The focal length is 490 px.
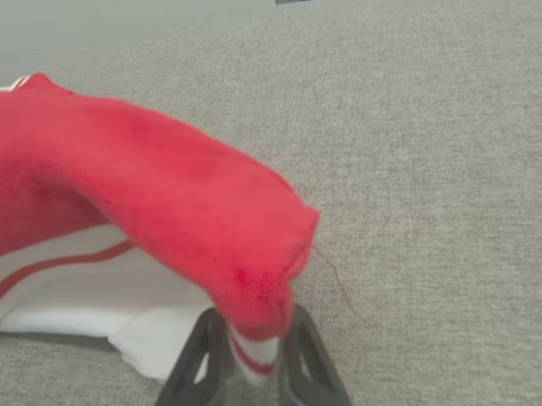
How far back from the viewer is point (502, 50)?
0.228m

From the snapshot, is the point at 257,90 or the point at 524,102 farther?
the point at 257,90

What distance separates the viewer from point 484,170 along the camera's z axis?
0.548 ft

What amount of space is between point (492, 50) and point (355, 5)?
10.3 cm

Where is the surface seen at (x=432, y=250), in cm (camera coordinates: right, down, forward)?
(4.7, 1.4, 14.5)

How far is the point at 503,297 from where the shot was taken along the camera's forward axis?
0.422ft

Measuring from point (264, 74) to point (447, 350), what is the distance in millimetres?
169

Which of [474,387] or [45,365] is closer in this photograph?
[474,387]

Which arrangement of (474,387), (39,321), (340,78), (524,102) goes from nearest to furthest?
(474,387) < (39,321) < (524,102) < (340,78)

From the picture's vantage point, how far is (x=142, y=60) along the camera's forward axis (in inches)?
11.48

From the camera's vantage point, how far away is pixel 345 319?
0.432ft

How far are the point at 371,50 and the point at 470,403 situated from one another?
18.5 centimetres

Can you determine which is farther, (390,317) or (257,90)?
(257,90)

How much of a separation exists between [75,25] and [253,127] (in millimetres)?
625

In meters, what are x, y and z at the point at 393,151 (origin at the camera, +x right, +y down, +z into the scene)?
(0.044, -0.018, 0.182)

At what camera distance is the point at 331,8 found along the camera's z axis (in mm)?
306

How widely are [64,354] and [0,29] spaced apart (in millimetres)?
767

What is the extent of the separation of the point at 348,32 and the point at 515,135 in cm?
12.3

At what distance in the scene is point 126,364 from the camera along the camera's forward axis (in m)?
0.132

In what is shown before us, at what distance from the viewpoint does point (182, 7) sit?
26.85 inches

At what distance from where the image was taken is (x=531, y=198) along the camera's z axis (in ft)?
0.505

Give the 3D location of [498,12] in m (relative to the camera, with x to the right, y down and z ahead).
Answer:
(0.114, -0.095, 0.263)

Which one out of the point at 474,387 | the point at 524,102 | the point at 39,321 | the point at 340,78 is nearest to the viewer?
the point at 474,387
